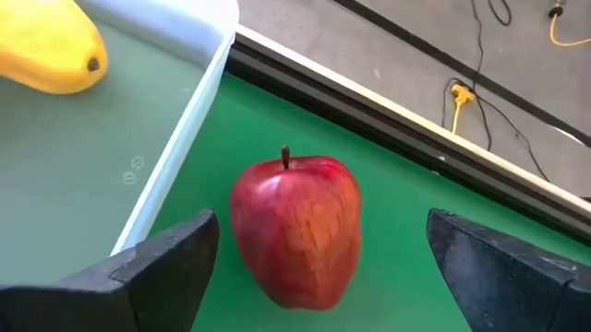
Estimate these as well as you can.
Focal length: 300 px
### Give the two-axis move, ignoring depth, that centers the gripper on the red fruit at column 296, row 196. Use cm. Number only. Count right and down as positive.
(-1.1, -0.1)

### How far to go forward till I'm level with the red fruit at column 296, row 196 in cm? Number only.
1.9

